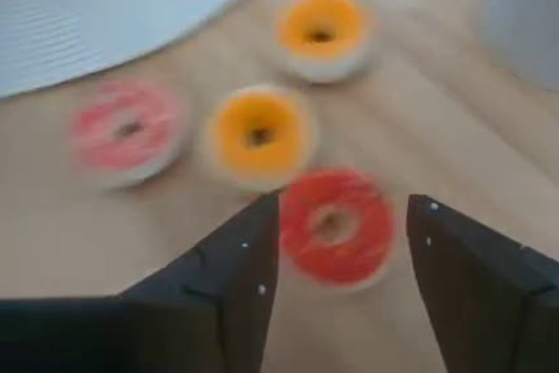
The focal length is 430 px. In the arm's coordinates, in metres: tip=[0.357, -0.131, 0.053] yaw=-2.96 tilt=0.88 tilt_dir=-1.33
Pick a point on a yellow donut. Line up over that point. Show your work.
Yellow donut: pixel (259, 137)
Going straight down, the gripper lands at: (348, 261)
Offset right in the image ≈ -0.034 m
Offset up in the image ≈ 0.051 m
Image right, in the arm's axes = (cos(yaw), sin(yaw)) = (cos(-2.96), sin(-2.96)) = (-0.984, -0.181)
Image up, in the arm's axes = (-sin(yaw), cos(yaw)) = (0.181, -0.984)
Move = offset right × image right + offset up × image up = -0.034 × (-0.984, -0.181) + 0.051 × (0.181, -0.984) = (0.043, -0.044) m
Target = tip + move = (0.357, -0.131) + (0.043, -0.044) = (0.400, -0.175) m
Distance to move = √(0.043² + (-0.044)²) = 0.062 m
Lined up before moving (within 0.02 m)? 0.062 ≥ 0.02, so no
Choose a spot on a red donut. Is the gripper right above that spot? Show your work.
Red donut: pixel (335, 226)
Going straight down, the gripper lands at: (348, 261)
Offset right in the image ≈ -0.004 m
Offset up in the image ≈ 0.013 m
Image right, in the arm's axes = (cos(yaw), sin(yaw)) = (cos(-2.96), sin(-2.96)) = (-0.984, -0.181)
Image up, in the arm's axes = (-sin(yaw), cos(yaw)) = (0.181, -0.984)
Move = offset right × image right + offset up × image up = -0.004 × (-0.984, -0.181) + 0.013 × (0.181, -0.984) = (0.006, -0.012) m
Target = tip + move = (0.357, -0.131) + (0.006, -0.012) = (0.363, -0.143) m
Distance to move = √(0.006² + (-0.012)²) = 0.013 m
Lined up (within 0.02 m)? 0.013 < 0.02, so yes
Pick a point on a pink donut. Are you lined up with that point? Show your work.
Pink donut: pixel (126, 130)
Going straight down, the gripper lands at: (348, 261)
Offset right in the image ≈ -0.091 m
Offset up in the image ≈ 0.055 m
Image right, in the arm's axes = (cos(yaw), sin(yaw)) = (cos(-2.96), sin(-2.96)) = (-0.984, -0.181)
Image up, in the arm's axes = (-sin(yaw), cos(yaw)) = (0.181, -0.984)
Move = offset right × image right + offset up × image up = -0.091 × (-0.984, -0.181) + 0.055 × (0.181, -0.984) = (0.099, -0.038) m
Target = tip + move = (0.357, -0.131) + (0.099, -0.038) = (0.456, -0.169) m
Distance to move = √(0.099² + (-0.038)²) = 0.106 m
Lined up (within 0.02 m)? 0.106 ≥ 0.02, so no
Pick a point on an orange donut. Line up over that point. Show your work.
Orange donut: pixel (320, 33)
Going straight down, the gripper lands at: (348, 261)
Offset right in the image ≈ -0.008 m
Offset up in the image ≈ 0.105 m
Image right, in the arm's axes = (cos(yaw), sin(yaw)) = (cos(-2.96), sin(-2.96)) = (-0.984, -0.181)
Image up, in the arm's axes = (-sin(yaw), cos(yaw)) = (0.181, -0.984)
Move = offset right × image right + offset up × image up = -0.008 × (-0.984, -0.181) + 0.105 × (0.181, -0.984) = (0.027, -0.102) m
Target = tip + move = (0.357, -0.131) + (0.027, -0.102) = (0.384, -0.233) m
Distance to move = √(0.027² + (-0.102)²) = 0.106 m
Lined up before moving (within 0.02 m)? 0.106 ≥ 0.02, so no
